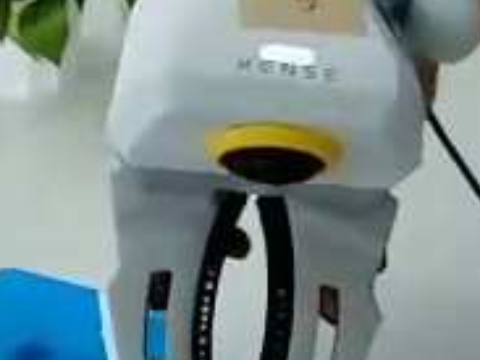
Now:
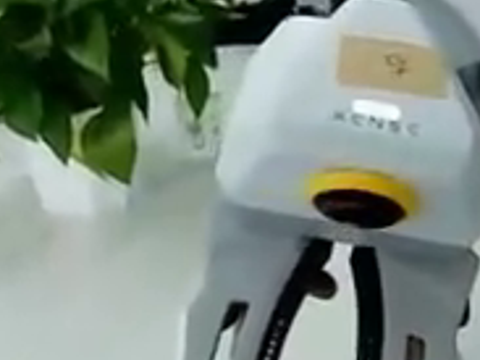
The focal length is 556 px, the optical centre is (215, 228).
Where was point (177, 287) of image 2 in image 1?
[90, 159]
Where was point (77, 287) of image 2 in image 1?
[0, 156]
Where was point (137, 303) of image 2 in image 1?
[51, 170]
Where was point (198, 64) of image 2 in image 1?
out of view
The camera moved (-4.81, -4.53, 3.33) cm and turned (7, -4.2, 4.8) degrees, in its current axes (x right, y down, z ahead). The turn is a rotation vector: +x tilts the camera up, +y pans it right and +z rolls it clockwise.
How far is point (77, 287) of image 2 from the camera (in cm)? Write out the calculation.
Match in image 1: (0, 156)
Lens distortion: too large to triangulate
Depth ≈ 50.1 cm
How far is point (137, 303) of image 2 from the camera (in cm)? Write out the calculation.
Match in image 1: (51, 170)
Lens distortion: too large to triangulate
Depth ≈ 46.5 cm
